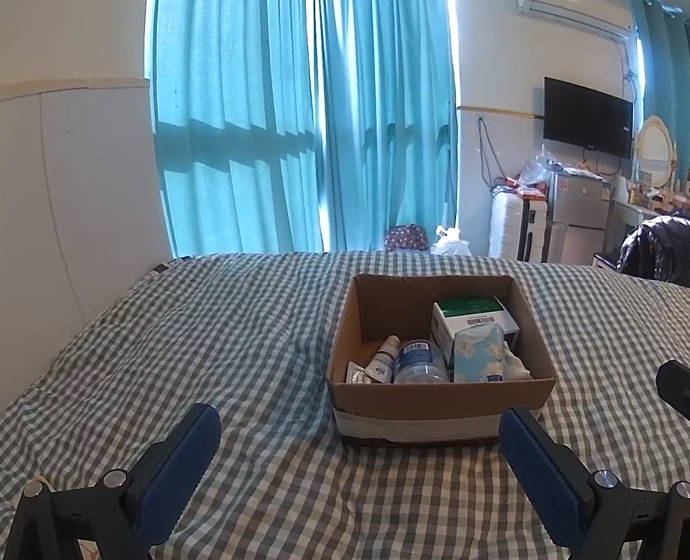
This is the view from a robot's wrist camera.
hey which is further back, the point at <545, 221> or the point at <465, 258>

The point at <545, 221>

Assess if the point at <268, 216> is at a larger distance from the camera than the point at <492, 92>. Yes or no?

No

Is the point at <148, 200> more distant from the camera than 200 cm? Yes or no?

No

